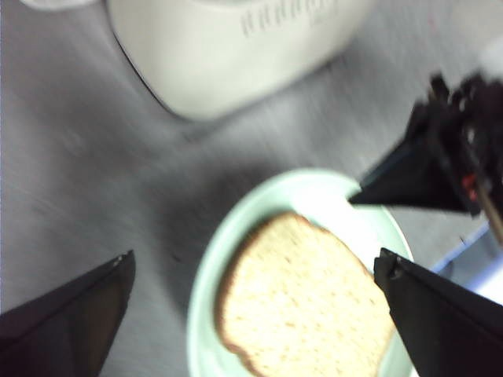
Query: How much approach distance remains between the fingertips and the mint-green plate near x=315, y=192 in centimeters?
Result: 14.4 centimetres
Query: How far is the bread near x=302, y=312 from the fingertips, broken down into sideways, up-down and forward-back in centimeters?
Result: 3.2 centimetres to the right, 9.8 centimetres down, 9.1 centimetres forward
Query: Which way should the end effector shift to line up with the mint-green plate near x=315, y=192, left or right?
Result: right
